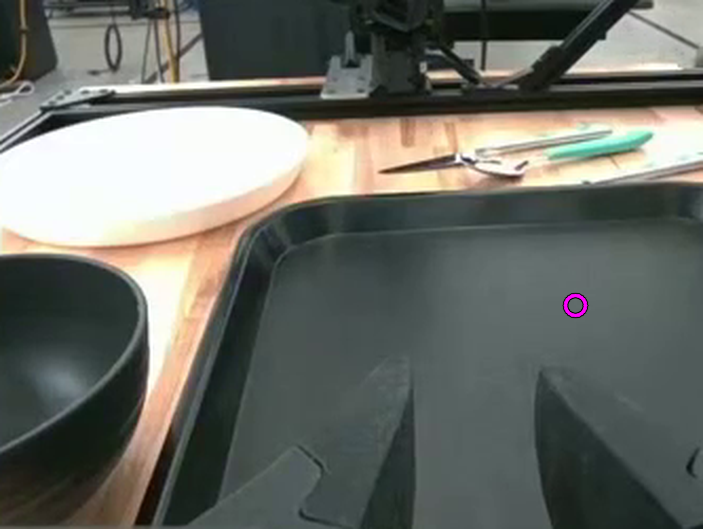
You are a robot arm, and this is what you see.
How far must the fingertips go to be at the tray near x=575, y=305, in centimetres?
Something like 22.0 cm.
